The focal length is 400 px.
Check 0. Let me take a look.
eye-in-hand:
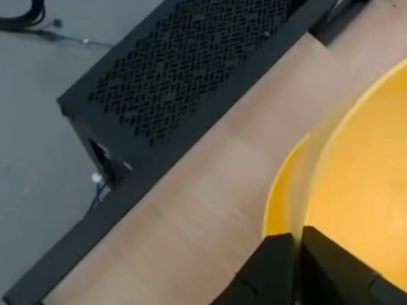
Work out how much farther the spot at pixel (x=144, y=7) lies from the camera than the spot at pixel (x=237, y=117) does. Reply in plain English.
Around 122.8 centimetres deeper.
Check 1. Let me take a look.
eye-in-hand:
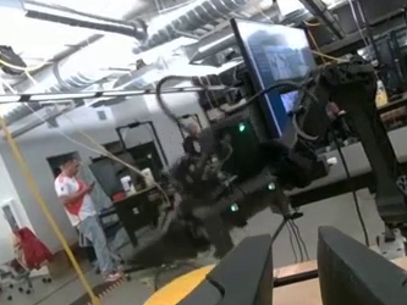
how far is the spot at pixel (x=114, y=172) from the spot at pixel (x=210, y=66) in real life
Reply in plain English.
Close to 183.4 centimetres.
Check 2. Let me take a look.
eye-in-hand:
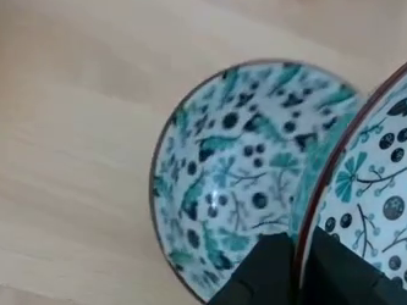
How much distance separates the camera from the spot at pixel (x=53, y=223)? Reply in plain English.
I'd estimate 23.3 centimetres.
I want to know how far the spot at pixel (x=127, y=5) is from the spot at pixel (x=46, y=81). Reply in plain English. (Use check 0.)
I'd say 38.5 centimetres.
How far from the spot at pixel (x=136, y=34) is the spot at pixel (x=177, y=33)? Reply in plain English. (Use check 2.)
I get 2.7 centimetres.
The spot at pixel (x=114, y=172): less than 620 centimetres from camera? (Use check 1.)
Yes
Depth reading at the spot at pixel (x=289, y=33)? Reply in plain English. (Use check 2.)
Around 44.5 centimetres.
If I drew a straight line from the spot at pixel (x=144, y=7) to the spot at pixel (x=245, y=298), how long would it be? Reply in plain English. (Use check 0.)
Close to 150.1 centimetres.
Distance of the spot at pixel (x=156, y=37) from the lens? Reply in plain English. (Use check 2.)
27.3 centimetres or so.
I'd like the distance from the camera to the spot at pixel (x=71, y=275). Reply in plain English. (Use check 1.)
492.3 centimetres.
